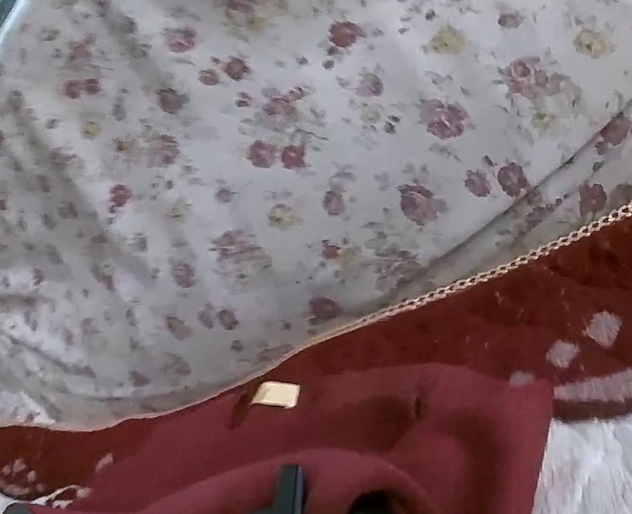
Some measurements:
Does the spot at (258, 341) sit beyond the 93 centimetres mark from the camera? No
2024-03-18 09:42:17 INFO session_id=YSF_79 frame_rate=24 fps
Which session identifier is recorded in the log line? The recorded session identifier is YSF_79.
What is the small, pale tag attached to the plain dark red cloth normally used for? Such a tag is normally used to display information such as the brand, size or care instructions.
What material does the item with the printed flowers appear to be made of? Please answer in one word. Fabric
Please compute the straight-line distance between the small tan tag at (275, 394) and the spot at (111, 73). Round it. Around 34 centimetres, point to point.
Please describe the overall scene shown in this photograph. A pale cloth printed with pink, red and yellow flowers fills the upper part of the view, ending in a decorative trimmed edge. Below it lies a dark red item with a small cream-coloured tag, resting on a red and white patterned textile. A dark, narrow object protrudes into view at the bottom edge.
